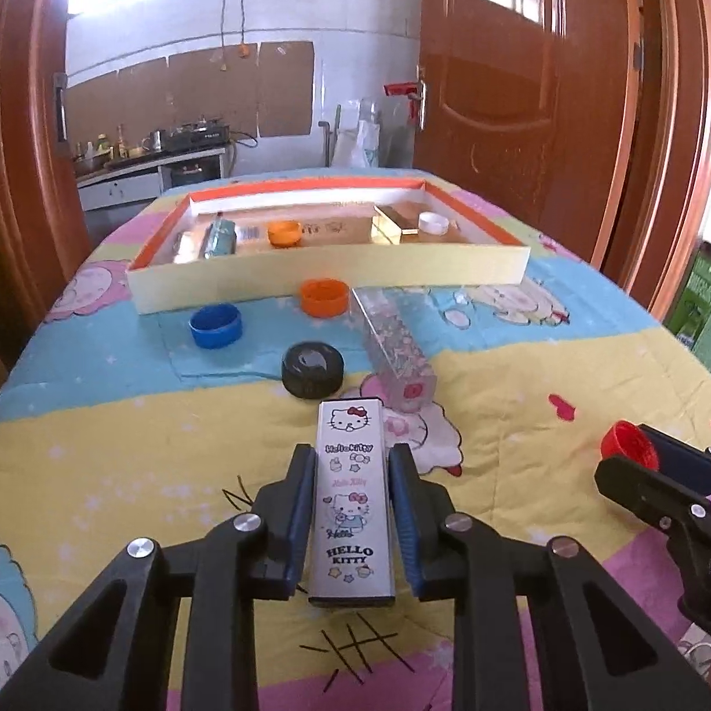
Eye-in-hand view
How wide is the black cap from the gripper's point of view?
About 29 mm
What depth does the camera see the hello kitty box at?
About 93 mm
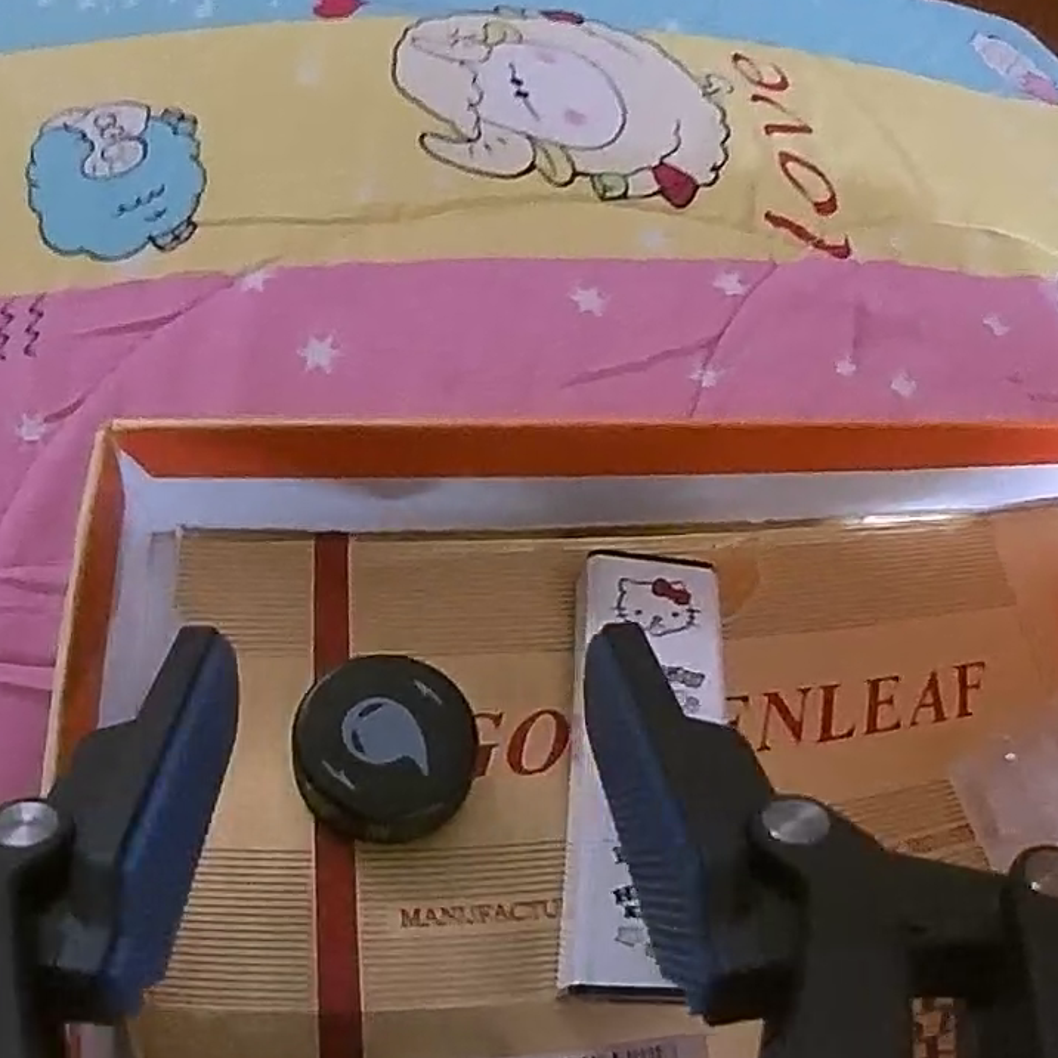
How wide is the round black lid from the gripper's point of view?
About 28 mm
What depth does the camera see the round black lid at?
About 135 mm
